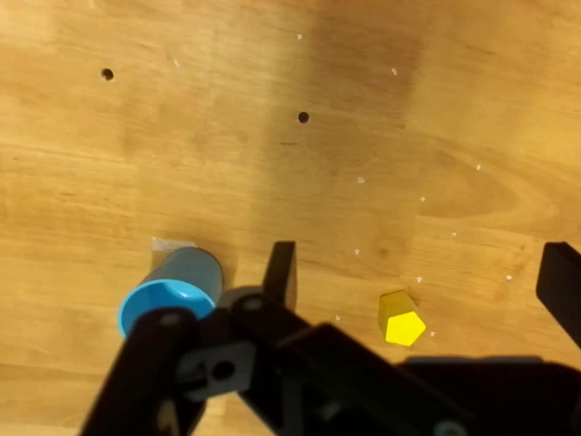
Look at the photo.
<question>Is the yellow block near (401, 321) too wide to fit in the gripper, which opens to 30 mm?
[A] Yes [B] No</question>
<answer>[A] Yes</answer>
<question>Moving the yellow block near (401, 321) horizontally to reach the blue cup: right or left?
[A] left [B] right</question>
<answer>[A] left</answer>
